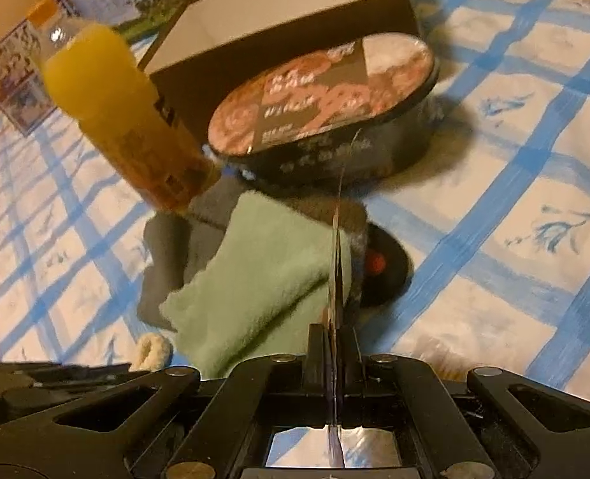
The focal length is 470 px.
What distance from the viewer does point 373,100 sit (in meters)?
0.354

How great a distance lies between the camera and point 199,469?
0.060m

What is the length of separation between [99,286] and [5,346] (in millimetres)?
172

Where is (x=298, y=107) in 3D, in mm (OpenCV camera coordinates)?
(2, -110, 387)

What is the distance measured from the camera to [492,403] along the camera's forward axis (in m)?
0.076

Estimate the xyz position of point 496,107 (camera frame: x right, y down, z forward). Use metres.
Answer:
(0.190, -0.125, 0.411)

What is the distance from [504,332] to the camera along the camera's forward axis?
28.5 centimetres

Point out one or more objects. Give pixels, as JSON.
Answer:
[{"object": "thin packet", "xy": [336, 278]}]

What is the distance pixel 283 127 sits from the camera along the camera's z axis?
1.236ft

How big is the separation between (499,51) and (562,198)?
222 millimetres

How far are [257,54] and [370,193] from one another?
0.191 meters

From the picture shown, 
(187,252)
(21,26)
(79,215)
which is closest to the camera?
(187,252)

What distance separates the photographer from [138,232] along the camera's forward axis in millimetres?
530

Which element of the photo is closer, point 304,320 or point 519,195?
point 304,320

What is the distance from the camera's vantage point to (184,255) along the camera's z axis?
1.392 ft

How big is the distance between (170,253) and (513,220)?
28.9 cm

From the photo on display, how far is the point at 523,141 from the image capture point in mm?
372

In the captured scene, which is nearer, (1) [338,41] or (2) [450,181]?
(2) [450,181]
